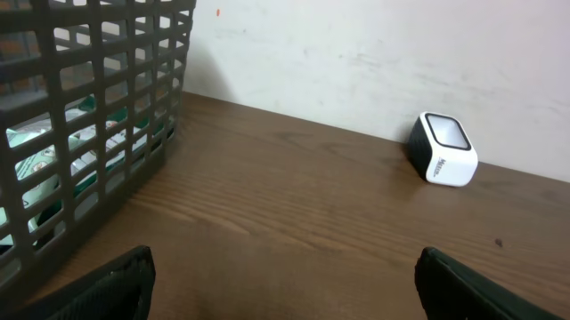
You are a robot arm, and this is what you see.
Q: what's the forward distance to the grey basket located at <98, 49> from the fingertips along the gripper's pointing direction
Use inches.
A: About 5.5 inches
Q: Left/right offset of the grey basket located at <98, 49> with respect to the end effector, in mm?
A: Left: 129 millimetres
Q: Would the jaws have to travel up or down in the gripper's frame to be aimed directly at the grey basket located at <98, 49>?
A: Up
